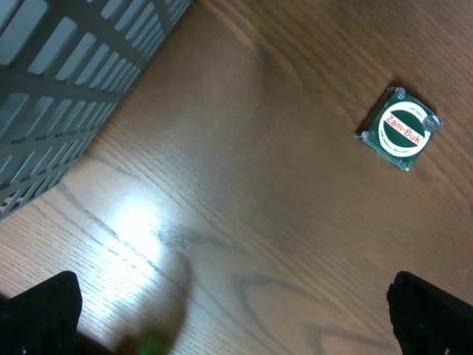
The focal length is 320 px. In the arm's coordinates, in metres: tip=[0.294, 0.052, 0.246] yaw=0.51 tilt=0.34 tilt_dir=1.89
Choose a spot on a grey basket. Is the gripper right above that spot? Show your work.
Grey basket: at (7, 133)
Going straight down, the gripper lands at: (215, 180)
Offset right in the picture ≈ -0.101 m
Offset up in the picture ≈ 0.046 m
Picture right, in the arm's axes = (cos(yaw), sin(yaw)) = (cos(0.51), sin(0.51)) = (0.873, 0.488)
Picture up, in the arm's axes = (-sin(yaw), cos(yaw)) = (-0.488, 0.873)
Move = offset right × picture right + offset up × picture up = -0.101 × (0.873, 0.488) + 0.046 × (-0.488, 0.873) = (-0.111, -0.009) m
Goal = tip + move = (0.294, 0.052) + (-0.111, -0.009) = (0.183, 0.043) m
Distance to move = √((-0.111)² + (-0.009)²) = 0.111 m
Lined up (within 0.02 m)? 0.111 ≥ 0.02, so no
